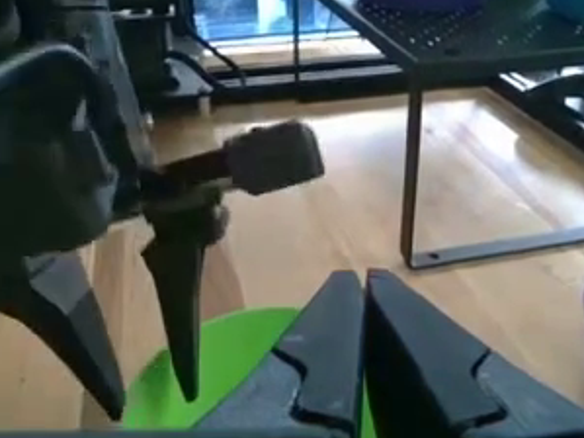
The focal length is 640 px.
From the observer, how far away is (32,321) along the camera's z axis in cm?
24.2

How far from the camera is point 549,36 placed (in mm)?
371

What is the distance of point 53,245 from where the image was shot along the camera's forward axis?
7.10 inches

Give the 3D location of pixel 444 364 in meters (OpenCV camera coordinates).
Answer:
(0.017, 0.016, 0.072)

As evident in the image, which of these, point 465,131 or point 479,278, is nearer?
point 479,278

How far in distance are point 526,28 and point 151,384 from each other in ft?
0.977

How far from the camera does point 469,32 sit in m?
0.377

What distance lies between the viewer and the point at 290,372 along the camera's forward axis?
0.070 metres

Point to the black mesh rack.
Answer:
(549, 20)

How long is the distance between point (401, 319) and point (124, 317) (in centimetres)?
30.7

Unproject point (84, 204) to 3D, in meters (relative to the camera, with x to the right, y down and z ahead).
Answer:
(-0.057, -0.004, 0.176)

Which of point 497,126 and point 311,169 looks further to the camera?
point 497,126

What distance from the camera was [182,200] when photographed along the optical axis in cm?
23.7

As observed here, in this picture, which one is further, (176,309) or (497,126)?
(497,126)

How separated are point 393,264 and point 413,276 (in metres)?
0.017

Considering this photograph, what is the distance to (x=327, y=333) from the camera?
0.263ft

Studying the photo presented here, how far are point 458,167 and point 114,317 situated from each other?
0.300m

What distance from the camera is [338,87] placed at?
2.181ft
